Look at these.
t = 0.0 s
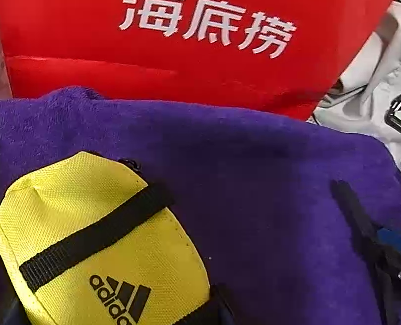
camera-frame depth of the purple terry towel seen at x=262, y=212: 201 mm
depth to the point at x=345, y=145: 240 mm
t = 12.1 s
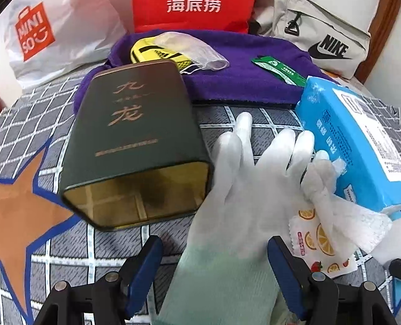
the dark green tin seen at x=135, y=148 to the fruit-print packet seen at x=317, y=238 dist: 136 mm
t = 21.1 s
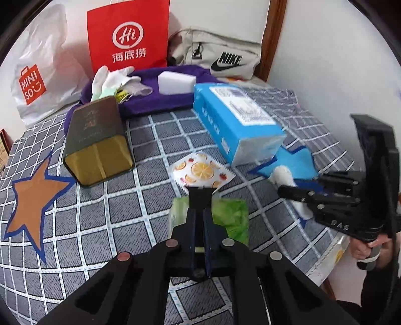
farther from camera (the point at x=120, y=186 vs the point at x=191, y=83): the point at x=191, y=83
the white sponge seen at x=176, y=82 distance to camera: 274 mm
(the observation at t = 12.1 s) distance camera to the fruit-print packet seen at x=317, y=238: 114 mm
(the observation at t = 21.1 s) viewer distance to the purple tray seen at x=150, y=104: 243 mm
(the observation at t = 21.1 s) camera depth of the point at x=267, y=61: 547 mm
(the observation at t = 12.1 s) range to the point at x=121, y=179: 77 mm
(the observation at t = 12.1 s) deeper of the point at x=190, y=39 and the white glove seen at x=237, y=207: the point at x=190, y=39
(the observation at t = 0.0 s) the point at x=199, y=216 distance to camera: 181 mm
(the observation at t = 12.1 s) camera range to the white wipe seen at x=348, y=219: 101 mm
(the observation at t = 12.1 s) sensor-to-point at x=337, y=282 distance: 95 mm
